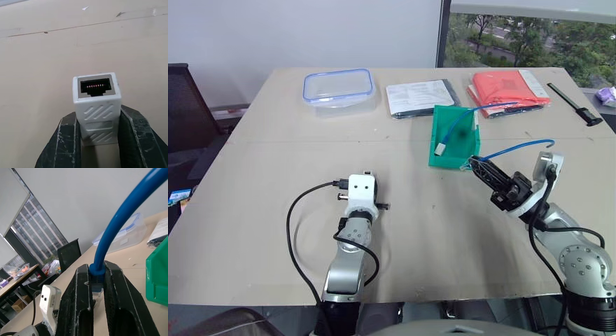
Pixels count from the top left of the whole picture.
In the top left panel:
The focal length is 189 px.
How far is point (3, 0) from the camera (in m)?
0.251
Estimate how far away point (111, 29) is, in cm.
17.8
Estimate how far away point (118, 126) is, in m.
0.089
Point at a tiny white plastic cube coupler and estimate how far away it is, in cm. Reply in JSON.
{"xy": [97, 108], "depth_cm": 8.2}
